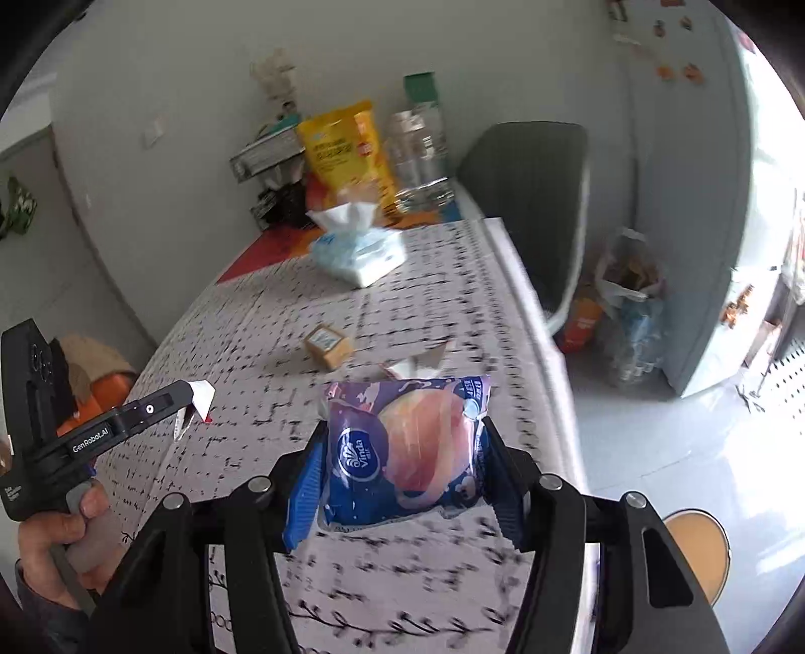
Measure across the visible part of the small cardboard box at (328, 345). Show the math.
Real size ≈ 5.0 cm
Opposite edges: (313, 330), (345, 362)
Size in the image = √((345 - 313)² + (362 - 330)²) = 45 px
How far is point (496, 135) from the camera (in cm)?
77.0
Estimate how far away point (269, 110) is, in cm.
70.3
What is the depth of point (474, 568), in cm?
15.5
